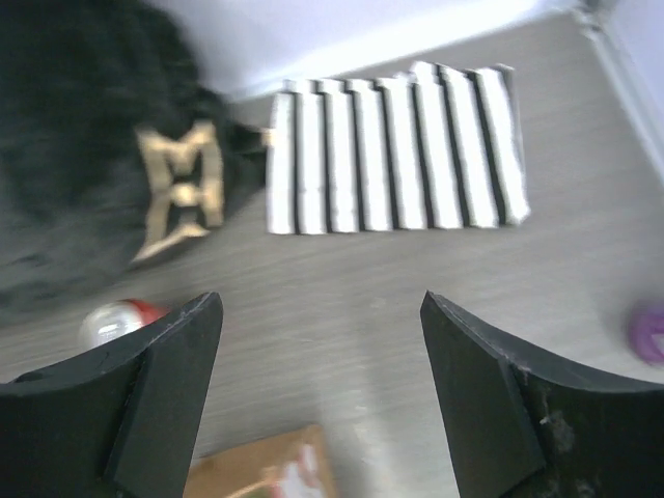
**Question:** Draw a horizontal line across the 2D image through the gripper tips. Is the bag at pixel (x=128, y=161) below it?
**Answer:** No.

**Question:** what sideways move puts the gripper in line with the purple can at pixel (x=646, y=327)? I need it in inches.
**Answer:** 12.0 in right.

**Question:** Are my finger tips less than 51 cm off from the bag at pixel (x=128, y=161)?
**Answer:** Yes.

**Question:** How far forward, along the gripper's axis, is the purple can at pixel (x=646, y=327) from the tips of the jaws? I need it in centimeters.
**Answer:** 10.9 cm.

